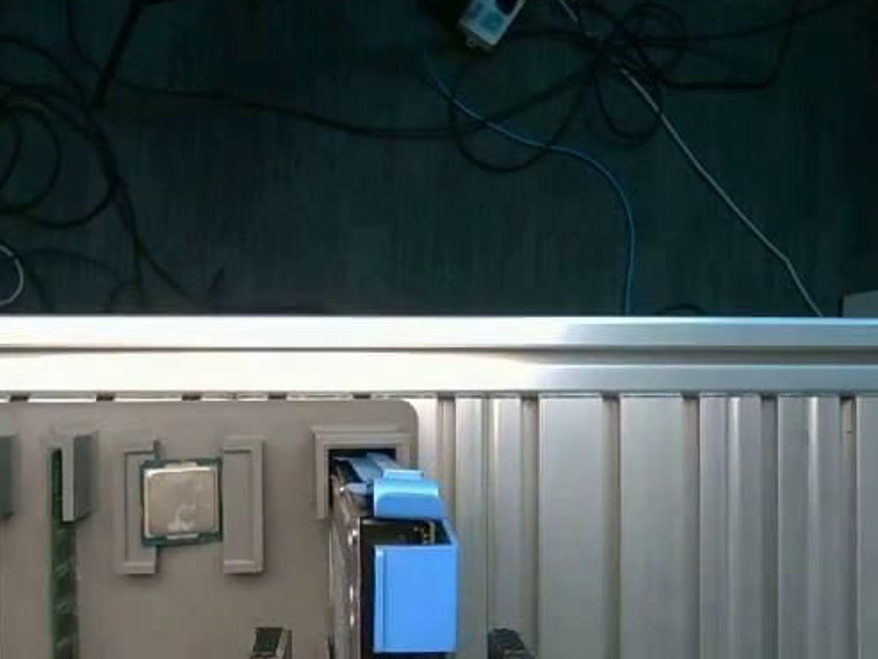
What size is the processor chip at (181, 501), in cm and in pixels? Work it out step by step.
True span ≈ 3.6 cm
Edge pixels: (181, 462), (181, 542)
Span in the image = 542 - 462 = 80 px
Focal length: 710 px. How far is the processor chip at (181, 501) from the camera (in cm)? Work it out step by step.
Depth = focal length * true span / span in the image = 710 * 3.6 / 80 = 31.9 cm
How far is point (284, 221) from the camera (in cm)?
116.9
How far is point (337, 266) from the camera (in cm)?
117.2
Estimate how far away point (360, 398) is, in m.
0.334
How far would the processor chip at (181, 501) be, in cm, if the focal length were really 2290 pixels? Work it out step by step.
Depth = focal length * true span / span in the image = 2290 * 3.6 / 80 = 103.0 cm
